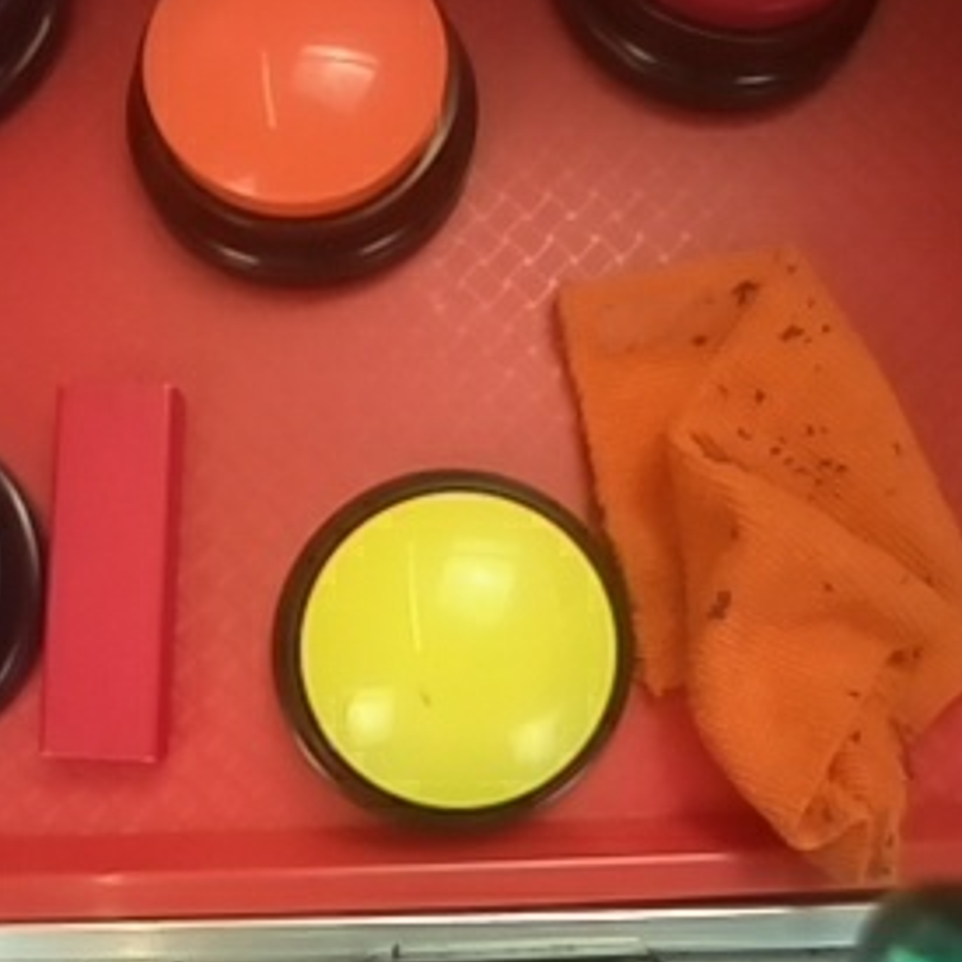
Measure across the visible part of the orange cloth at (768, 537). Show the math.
Physical span ≈ 14.0 cm
Opposite edges: (637, 275), (904, 810)
Span in the image = √((904 - 637)² + (810 - 275)²) = 598 px
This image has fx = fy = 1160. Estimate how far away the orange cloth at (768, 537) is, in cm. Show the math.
Depth = focal length · physical span / span in the image = 1160 · 14.0 / 598 = 27.2 cm
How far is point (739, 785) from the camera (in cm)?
25.4
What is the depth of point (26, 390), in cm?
28.4
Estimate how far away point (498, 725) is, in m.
0.253
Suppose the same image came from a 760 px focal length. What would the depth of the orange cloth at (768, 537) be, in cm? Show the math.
Depth = focal length · physical span / span in the image = 760 · 14.0 / 598 = 17.8 cm
